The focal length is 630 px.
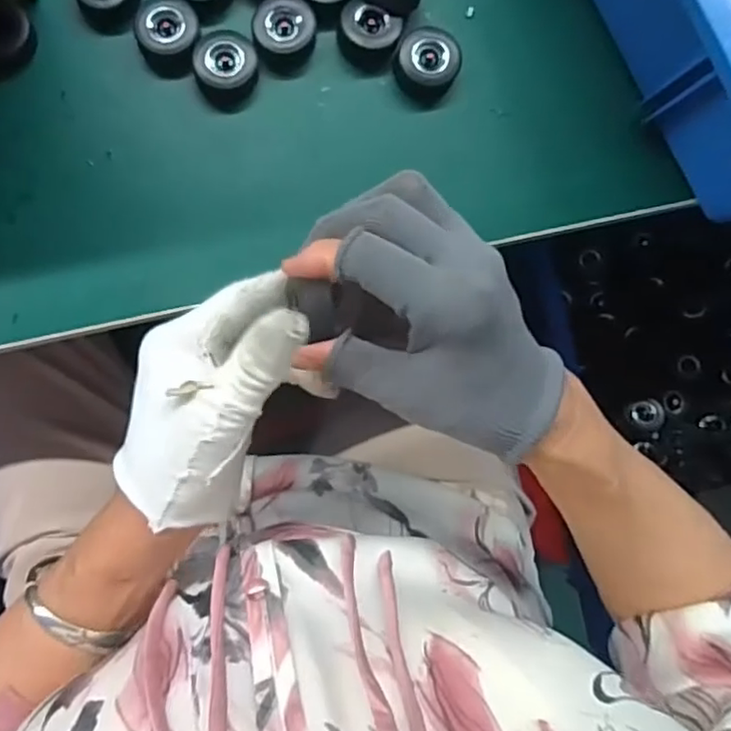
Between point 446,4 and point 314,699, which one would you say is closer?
point 314,699

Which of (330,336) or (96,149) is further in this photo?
(96,149)

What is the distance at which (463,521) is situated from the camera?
497 millimetres

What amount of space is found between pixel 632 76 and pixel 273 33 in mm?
216

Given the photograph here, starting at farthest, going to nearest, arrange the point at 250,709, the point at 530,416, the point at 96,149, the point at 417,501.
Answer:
the point at 417,501, the point at 96,149, the point at 530,416, the point at 250,709

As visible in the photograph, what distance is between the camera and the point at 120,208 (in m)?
0.347

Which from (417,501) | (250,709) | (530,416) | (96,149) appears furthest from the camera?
(417,501)

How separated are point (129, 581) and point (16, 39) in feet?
0.985

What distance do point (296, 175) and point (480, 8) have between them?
0.156 metres

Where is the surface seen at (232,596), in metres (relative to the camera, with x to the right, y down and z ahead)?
(-0.067, 0.110, 0.316)

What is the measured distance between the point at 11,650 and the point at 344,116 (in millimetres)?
339

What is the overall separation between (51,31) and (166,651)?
13.54 inches

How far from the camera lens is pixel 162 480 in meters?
0.284

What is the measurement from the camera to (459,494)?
1.684 ft

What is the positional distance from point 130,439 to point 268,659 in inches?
4.54

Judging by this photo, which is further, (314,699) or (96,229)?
(96,229)

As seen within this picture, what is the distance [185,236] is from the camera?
355 millimetres

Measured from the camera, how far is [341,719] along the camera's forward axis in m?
0.269

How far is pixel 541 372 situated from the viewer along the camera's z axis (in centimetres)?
30.3

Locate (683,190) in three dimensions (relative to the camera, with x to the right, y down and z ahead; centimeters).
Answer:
(18.7, -10.7, 38.4)

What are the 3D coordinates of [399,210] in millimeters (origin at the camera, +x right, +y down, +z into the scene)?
(15, -73, 286)

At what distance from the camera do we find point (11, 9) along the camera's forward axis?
0.319 meters

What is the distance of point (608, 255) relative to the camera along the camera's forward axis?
644 millimetres
